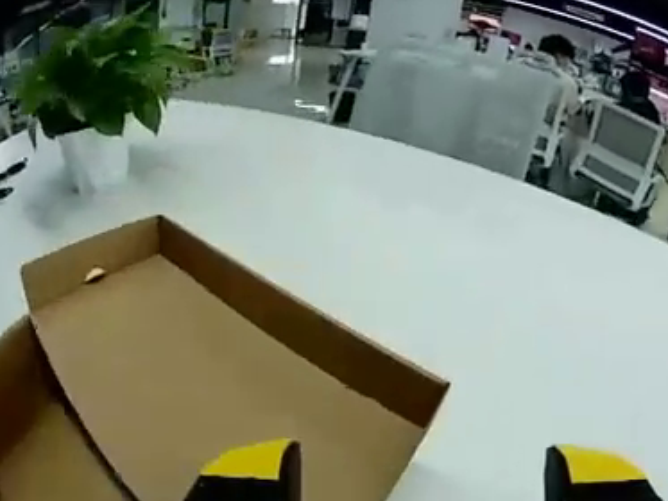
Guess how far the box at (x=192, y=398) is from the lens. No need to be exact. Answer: around 21 cm
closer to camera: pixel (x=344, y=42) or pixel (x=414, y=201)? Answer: pixel (x=414, y=201)
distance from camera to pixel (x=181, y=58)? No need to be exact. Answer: around 59 cm
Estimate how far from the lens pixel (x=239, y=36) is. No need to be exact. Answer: around 553 cm
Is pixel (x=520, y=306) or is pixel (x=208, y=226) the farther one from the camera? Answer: pixel (x=208, y=226)
